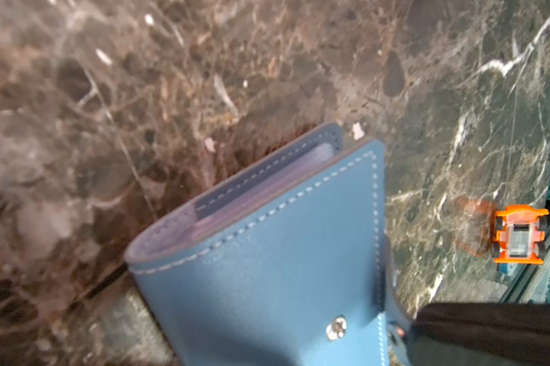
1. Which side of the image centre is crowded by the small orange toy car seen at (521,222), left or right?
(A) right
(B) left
(A)
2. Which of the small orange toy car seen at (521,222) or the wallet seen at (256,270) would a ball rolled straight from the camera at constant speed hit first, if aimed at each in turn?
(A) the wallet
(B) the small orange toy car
(A)
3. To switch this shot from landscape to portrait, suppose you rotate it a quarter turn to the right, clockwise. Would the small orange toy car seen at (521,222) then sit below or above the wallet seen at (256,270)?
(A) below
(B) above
(A)
